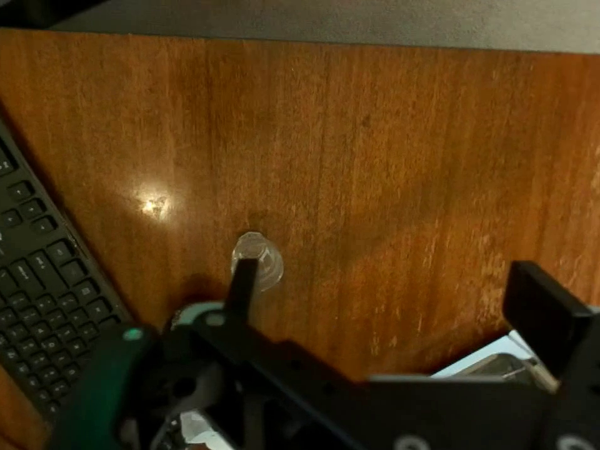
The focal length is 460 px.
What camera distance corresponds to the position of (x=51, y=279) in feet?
1.484

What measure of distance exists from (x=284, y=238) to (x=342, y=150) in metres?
0.114

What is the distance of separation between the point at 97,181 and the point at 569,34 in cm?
133.5

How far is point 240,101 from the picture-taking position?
0.454m

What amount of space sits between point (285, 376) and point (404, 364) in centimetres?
53.8

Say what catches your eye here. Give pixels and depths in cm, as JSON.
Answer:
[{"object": "oven", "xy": [481, 354], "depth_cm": 55.3}, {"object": "table", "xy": [360, 156], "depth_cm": 49.3}]

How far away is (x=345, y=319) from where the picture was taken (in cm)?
55.1

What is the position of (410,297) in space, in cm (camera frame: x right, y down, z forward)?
(13.5, 8.9, 56.0)

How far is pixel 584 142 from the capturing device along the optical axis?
53.9cm

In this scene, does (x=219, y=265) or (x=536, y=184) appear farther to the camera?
(x=536, y=184)

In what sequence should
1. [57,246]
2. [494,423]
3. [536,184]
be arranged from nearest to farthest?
[494,423], [57,246], [536,184]

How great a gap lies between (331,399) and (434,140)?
462mm

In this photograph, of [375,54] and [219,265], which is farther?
[219,265]

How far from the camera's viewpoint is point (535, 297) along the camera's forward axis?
0.141 m

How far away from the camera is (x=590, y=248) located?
587 mm

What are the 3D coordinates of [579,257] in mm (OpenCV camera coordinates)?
(356, 41, 589)

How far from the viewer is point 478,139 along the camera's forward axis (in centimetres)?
51.3

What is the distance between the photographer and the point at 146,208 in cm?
46.9
